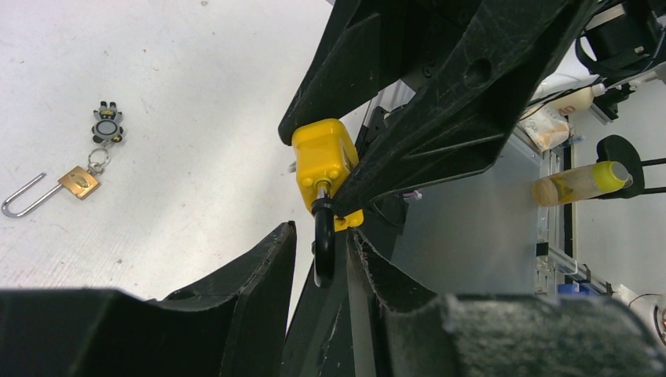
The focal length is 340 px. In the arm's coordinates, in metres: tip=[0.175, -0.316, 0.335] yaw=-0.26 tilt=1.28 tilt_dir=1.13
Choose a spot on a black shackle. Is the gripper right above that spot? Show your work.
Black shackle: at (322, 255)
Where the gripper would land: (319, 231)
Error right in the picture ≈ -0.005 m
Error up in the picture ≈ -0.013 m
Picture right, in the arm's axes = (cos(yaw), sin(yaw)) = (cos(-0.26), sin(-0.26)) = (0.966, -0.257)
Picture up, in the arm's axes = (-sin(yaw), cos(yaw)) = (0.257, 0.966)
Move = error right × picture right + error up × picture up = -0.005 × (0.966, -0.257) + (-0.013) × (0.257, 0.966) = (-0.008, -0.011) m
New position = tip + move = (0.175, -0.316) + (-0.008, -0.011) = (0.167, -0.327) m
Length of the move = √((-0.008)² + (-0.011)²) = 0.014 m
Lined up (within 0.02 m)? 0.014 < 0.02, so yes
